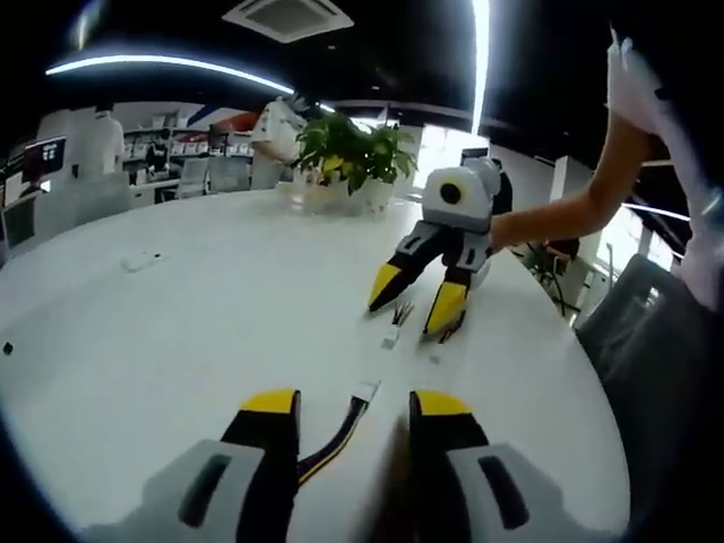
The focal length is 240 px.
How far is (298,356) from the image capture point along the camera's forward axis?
15.9 centimetres

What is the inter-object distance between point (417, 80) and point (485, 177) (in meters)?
4.545

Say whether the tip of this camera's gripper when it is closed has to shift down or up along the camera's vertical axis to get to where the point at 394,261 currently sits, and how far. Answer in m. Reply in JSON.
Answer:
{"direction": "up", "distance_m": 0.068}

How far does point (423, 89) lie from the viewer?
3.344 metres

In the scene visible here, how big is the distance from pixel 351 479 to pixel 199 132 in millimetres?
6518

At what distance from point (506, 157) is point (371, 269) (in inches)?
222.78

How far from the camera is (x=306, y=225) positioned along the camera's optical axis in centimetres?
50.8

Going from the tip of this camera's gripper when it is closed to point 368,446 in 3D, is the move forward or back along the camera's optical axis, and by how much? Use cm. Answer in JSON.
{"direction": "back", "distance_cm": 2.0}

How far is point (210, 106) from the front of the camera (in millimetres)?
3779

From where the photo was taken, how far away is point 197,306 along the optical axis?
0.602 ft

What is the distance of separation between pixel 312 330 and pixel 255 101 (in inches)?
256.07

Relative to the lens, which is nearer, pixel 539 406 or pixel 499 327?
pixel 539 406

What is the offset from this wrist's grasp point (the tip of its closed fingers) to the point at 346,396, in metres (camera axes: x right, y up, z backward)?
(-0.006, -0.021, -0.011)

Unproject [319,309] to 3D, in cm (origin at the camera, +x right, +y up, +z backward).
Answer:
(-3.8, -2.7, -21.9)

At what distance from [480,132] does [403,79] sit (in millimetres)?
2203

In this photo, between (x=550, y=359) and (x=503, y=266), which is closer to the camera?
(x=550, y=359)

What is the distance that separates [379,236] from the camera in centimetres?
50.6

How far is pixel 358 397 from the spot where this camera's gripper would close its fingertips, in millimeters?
23

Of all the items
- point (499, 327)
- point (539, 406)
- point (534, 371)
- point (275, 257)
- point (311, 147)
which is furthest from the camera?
point (311, 147)

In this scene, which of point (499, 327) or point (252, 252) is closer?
point (499, 327)

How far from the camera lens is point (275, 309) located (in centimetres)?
20.6

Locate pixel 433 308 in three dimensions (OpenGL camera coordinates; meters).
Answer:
(0.064, -0.024, -0.199)

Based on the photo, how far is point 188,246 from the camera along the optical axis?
1.002ft

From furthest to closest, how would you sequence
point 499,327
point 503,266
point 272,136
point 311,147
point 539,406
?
point 272,136 > point 311,147 > point 503,266 > point 499,327 > point 539,406

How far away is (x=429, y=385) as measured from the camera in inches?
5.98

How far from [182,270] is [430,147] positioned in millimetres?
5755

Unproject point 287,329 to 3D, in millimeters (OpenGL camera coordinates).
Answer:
(-58, -40, -184)
